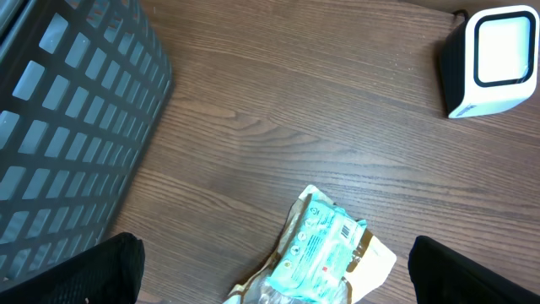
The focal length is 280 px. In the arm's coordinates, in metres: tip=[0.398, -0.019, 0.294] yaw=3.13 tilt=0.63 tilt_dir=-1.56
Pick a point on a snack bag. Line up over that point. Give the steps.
Snack bag: at (331, 262)
Spot straight below the gripper: (273, 213)
Offset right in the picture ≈ 0.072 m
Offset up in the picture ≈ -0.056 m
Picture right, in the arm's axes = (cos(yaw), sin(yaw)) = (cos(3.13), sin(3.13)) = (-1.000, 0.012)
Picture up, in the arm's axes = (-sin(yaw), cos(yaw)) = (-0.012, -1.000)
Move = offset right · picture right + offset up · picture up = 0.072 · (-1.000, 0.012) + (-0.056) · (-0.012, -1.000) = (-0.071, 0.057) m
Goal = tip + move = (0.398, -0.019) + (-0.071, 0.057) = (0.327, 0.038) m
Length of the move = √((-0.071)² + 0.057²) = 0.091 m
Lined up before the move (within 0.02 m)? 0.091 ≥ 0.02, so no
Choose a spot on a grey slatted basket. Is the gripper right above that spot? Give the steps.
Grey slatted basket: at (87, 84)
Spot straight below the gripper: (273, 213)
Offset right in the picture ≈ -0.158 m
Offset up in the picture ≈ 0.113 m
Picture right, in the arm's axes = (cos(yaw), sin(yaw)) = (cos(3.13), sin(3.13)) = (-1.000, 0.012)
Picture up, in the arm's axes = (-sin(yaw), cos(yaw)) = (-0.012, -1.000)
Move = offset right · picture right + offset up · picture up = -0.158 · (-1.000, 0.012) + 0.113 · (-0.012, -1.000) = (0.157, -0.115) m
Goal = tip + move = (0.398, -0.019) + (0.157, -0.115) = (0.555, -0.134) m
Length of the move = √(0.157² + (-0.115)²) = 0.195 m
Lined up (within 0.02 m)? 0.195 ≥ 0.02, so no
